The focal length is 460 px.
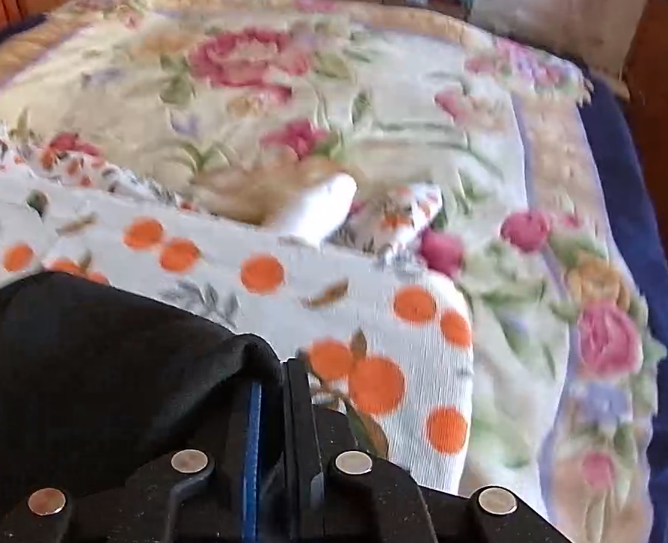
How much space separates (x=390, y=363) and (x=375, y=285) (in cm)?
4.4

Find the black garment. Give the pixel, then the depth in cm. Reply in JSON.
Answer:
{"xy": [13, 405], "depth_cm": 12.7}

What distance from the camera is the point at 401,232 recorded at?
1.903ft

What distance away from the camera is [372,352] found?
0.209 m

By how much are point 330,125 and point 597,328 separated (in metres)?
0.512

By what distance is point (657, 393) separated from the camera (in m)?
0.495

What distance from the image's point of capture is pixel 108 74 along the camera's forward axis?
2.648 ft

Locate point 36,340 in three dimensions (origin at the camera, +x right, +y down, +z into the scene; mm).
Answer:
(-106, 26, 143)

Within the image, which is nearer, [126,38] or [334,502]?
[334,502]

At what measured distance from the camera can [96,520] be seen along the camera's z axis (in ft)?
0.205

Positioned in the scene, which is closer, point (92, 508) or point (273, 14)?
point (92, 508)

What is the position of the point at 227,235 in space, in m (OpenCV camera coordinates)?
(-0.056, -0.019, 0.243)

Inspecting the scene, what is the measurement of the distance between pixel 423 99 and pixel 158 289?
74.0 centimetres

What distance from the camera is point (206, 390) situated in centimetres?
11.5

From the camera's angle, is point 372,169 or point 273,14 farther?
point 273,14

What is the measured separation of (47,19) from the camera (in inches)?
35.94

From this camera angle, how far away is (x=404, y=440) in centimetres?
18.4

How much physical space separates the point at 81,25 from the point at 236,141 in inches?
24.32
